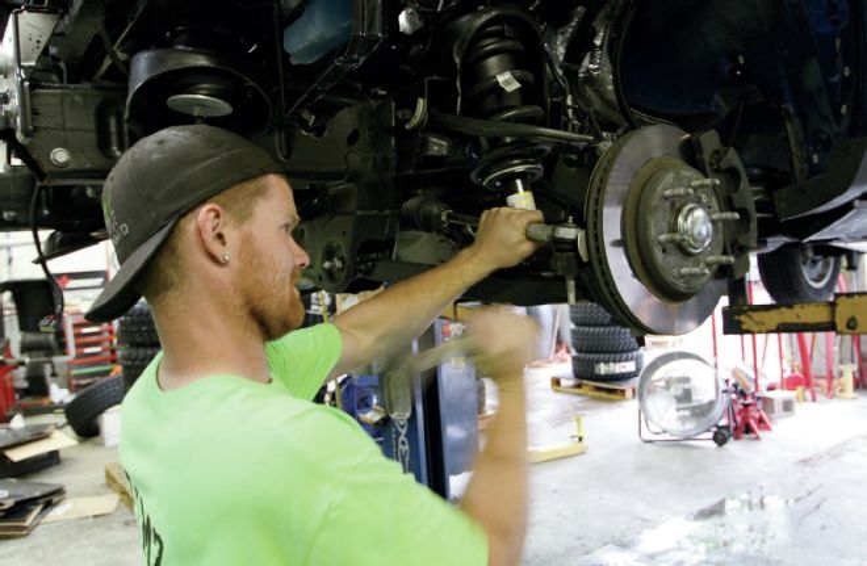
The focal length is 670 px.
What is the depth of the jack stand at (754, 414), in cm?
506.2
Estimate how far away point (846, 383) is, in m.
6.176
